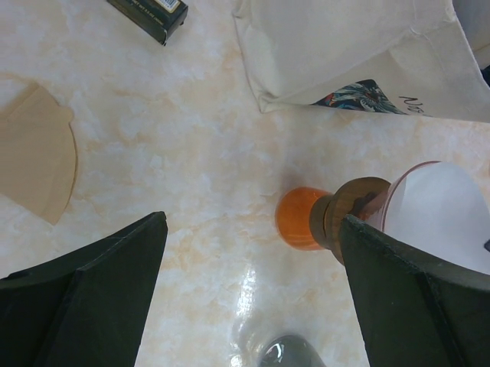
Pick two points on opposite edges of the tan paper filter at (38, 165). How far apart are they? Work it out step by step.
Physical size ≈ 14.8 cm
Edges: (38, 83), (38, 215)
Size in pixels = 215 - 83 = 132 px
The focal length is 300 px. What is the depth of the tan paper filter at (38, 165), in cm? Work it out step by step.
Distance from the camera = focal length × physical size / size in pixels = 300 × 14.8 / 132 = 33.6 cm
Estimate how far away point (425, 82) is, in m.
0.264
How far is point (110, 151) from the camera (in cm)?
35.4
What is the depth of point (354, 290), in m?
0.126
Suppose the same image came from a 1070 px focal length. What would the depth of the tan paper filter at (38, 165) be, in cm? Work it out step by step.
Distance from the camera = focal length × physical size / size in pixels = 1070 × 14.8 / 132 = 120.0 cm
